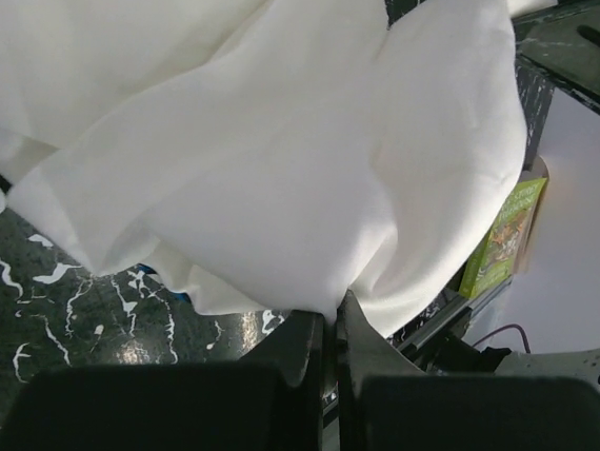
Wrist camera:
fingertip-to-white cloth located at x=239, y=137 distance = 7.8 cm
